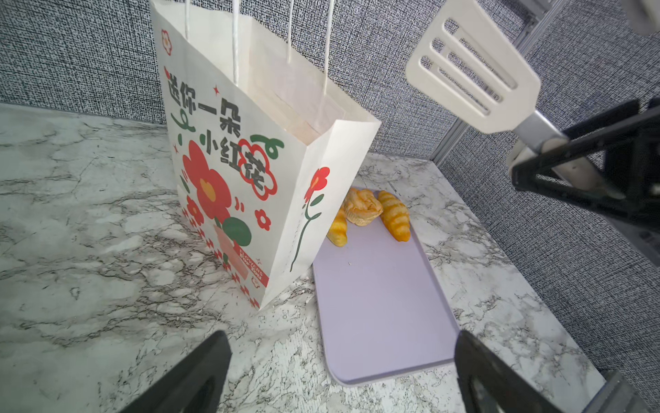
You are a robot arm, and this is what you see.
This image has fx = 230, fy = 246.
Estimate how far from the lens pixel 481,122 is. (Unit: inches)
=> 6.8 in
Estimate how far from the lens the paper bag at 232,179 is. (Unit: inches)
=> 8.8 in
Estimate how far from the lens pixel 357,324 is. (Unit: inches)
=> 14.6 in
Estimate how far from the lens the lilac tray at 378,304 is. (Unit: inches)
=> 16.1 in
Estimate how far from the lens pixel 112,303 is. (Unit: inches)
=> 10.9 in
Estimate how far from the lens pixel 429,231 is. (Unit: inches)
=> 23.7 in
